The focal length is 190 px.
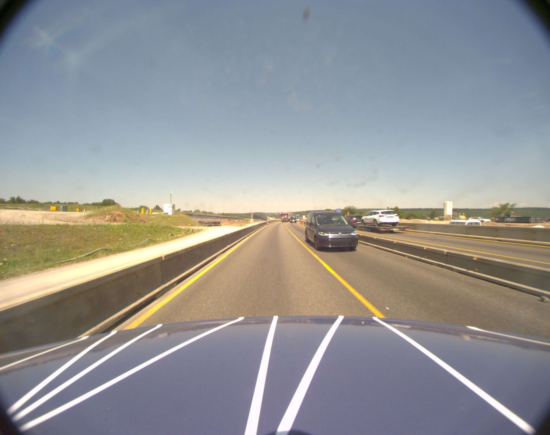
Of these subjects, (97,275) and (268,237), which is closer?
(97,275)

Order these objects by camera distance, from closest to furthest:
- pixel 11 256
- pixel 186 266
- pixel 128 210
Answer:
pixel 186 266
pixel 11 256
pixel 128 210

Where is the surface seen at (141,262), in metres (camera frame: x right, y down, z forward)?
(-5.70, 1.80, 8.21)

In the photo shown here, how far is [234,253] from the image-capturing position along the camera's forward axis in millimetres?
9245

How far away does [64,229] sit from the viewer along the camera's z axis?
13.8 m

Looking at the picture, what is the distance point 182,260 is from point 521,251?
42.9 ft

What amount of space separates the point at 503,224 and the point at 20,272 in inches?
2870

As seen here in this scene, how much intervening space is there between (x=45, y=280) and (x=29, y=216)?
27.8 metres

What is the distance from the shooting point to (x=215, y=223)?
5806 centimetres

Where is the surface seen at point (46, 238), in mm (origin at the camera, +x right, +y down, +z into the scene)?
(-14397, 1161, 12125)

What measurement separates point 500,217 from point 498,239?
59058mm

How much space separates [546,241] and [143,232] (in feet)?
94.7

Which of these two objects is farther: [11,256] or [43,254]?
[43,254]

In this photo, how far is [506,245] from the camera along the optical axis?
9427 mm

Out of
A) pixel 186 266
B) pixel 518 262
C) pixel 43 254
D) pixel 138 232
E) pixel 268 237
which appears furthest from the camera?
pixel 138 232

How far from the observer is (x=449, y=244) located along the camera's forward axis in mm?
10194

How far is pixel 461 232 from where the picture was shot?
40.2ft

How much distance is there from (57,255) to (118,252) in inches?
109

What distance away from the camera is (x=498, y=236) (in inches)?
401

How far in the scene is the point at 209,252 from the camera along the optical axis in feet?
23.8

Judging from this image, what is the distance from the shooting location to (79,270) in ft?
23.2

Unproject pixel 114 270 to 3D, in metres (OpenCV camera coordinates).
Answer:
(-5.84, 1.83, 6.99)

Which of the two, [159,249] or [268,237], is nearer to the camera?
[159,249]
